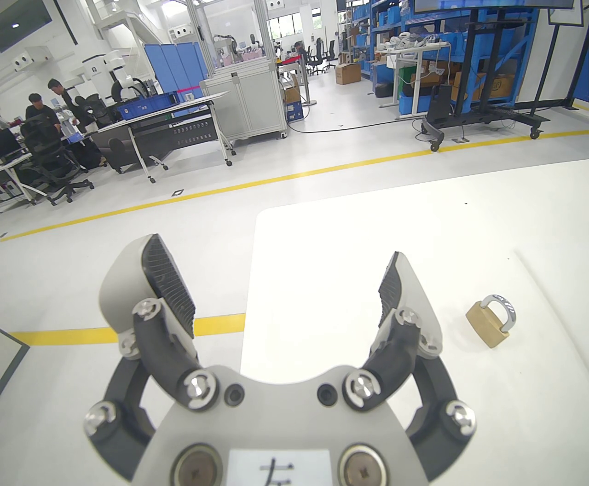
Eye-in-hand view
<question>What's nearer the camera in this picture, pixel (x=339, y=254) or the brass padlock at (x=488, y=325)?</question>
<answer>brass padlock at (x=488, y=325)</answer>
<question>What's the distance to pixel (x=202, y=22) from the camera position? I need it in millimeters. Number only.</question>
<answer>2264</answer>
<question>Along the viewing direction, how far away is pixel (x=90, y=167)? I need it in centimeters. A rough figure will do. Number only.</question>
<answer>397</answer>
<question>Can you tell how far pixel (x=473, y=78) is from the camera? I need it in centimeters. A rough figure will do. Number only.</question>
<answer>204</answer>
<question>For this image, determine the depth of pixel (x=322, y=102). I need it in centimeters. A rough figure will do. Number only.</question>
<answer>391</answer>
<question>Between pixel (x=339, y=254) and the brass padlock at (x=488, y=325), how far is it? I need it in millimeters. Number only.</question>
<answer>205</answer>
